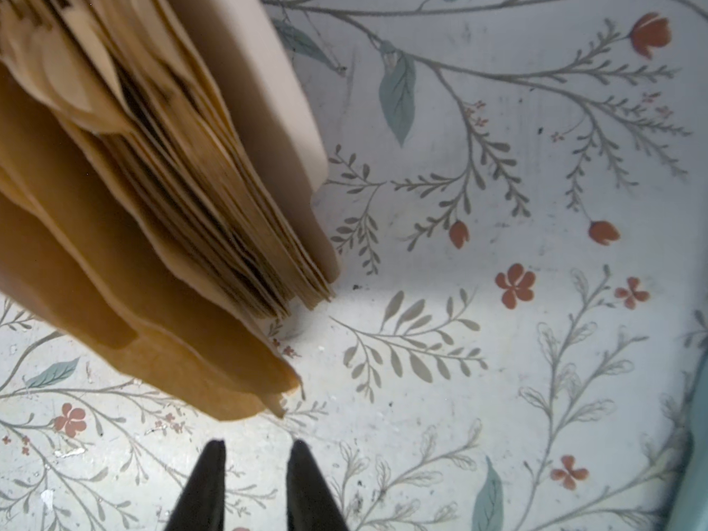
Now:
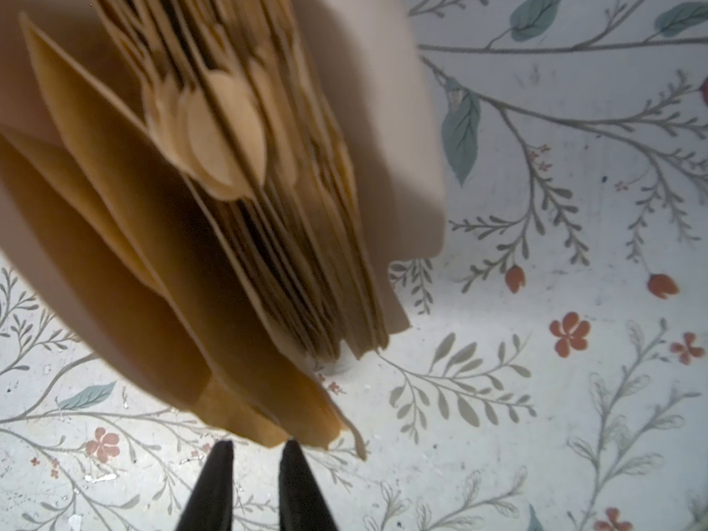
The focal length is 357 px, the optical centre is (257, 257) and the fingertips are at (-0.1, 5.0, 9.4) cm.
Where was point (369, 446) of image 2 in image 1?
[326, 407]
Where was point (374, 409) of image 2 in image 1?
[329, 370]
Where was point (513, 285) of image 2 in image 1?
[457, 240]
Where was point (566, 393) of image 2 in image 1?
[516, 344]
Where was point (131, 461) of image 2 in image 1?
[98, 434]
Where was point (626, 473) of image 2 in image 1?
[579, 420]
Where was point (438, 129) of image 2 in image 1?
[373, 91]
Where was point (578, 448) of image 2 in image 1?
[530, 398]
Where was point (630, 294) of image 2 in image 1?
[572, 242]
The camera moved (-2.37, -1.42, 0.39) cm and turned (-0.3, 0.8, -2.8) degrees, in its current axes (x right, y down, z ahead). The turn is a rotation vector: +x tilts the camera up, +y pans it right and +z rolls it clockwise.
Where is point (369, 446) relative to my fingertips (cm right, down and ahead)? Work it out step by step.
In image 1: (326, 407)
Lens distortion: small
Without the rotation = (326, 407) rotated by (0.3, -0.8, 2.8) degrees = (313, 407)
Shift in x = 313 - 369 = -56 px
Pixels from centre = 313 - 257 = 56 px
Depth = (focal length · move right - pixels from centre · move ahead) / shift = (357 · (-2.37) - 56 · 0.39) / (-56) = (-846.09 - 21.84) / (-56) = -867.93 / (-56) = 15.5 cm
Right of the camera ≈ 4.9 cm
Down from the camera ≈ 7.7 cm
Offset = (right, down, depth) - fingertips = (4.9, 7.7, 15.5) - (-0.1, 5.0, 9.4) = (5.0, 2.7, 6.1) cm
Would the fingertips close on that exact spot? no
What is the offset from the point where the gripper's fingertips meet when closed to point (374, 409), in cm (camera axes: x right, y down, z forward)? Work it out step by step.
In image 1: (329, 370)
Lens distortion: small
Without the rotation = (329, 370) rotated by (0.3, -0.8, 2.8) degrees = (318, 371)
Shift in x = 318 - 374 = -56 px
Pixels from centre = 318 - 257 = 61 px
Depth = (focal length · move right - pixels from centre · move ahead) / shift = (357 · (-2.37) - 61 · 0.39) / (-56) = (-846.09 - 23.79) / (-56) = -869.88 / (-56) = 15.5 cm
Right of the camera ≈ 5.1 cm
Down from the camera ≈ 6.2 cm
Offset = (right, down, depth) - fingertips = (5.1, 6.2, 15.5) - (-0.1, 5.0, 9.4) = (5.2, 1.2, 6.1) cm
Would the fingertips close on that exact spot? no
